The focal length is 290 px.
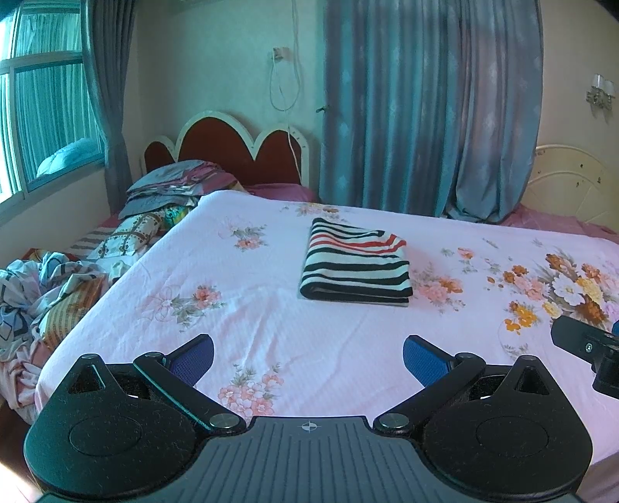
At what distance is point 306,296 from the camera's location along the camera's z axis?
56.7 centimetres

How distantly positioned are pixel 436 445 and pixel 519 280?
0.76 meters

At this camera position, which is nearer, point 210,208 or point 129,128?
point 210,208

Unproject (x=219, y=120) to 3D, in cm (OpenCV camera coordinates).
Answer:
(-64.4, -105.6, 180.4)

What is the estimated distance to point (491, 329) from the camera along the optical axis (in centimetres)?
48.1

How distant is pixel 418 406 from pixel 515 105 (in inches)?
83.99

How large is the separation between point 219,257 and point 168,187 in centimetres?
108.0

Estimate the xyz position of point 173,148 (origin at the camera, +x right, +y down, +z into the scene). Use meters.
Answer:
(-1.068, -0.934, 1.947)

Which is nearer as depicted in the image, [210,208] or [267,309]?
[267,309]

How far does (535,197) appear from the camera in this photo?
5.316 ft

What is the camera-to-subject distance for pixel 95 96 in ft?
4.29

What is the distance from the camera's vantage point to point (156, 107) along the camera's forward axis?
1.84 metres

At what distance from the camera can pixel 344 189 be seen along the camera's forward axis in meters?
1.88

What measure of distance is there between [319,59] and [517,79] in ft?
4.40

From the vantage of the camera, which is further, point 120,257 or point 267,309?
point 120,257

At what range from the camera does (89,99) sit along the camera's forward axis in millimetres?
1356

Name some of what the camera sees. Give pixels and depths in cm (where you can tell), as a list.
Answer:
- scalloped headboard [232, 150]: 190.6 cm
- striped garment [356, 261]: 60.9 cm
- pink floral bedsheet [251, 310]: 53.1 cm
- window [42, 115]

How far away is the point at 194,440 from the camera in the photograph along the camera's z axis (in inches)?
2.07
